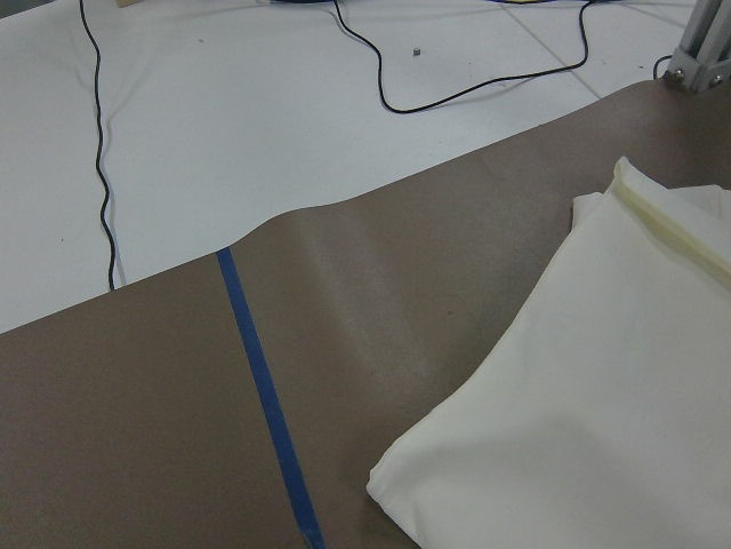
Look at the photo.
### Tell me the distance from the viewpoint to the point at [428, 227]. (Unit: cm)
That's 36.7 centimetres.

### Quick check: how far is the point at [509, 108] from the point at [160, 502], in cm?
roughly 49.7 centimetres

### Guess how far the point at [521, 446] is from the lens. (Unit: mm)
That's 282 millimetres.

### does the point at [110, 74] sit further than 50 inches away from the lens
No.

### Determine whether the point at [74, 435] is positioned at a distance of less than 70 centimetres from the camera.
Yes.

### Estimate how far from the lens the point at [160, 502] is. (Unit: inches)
11.3 inches.

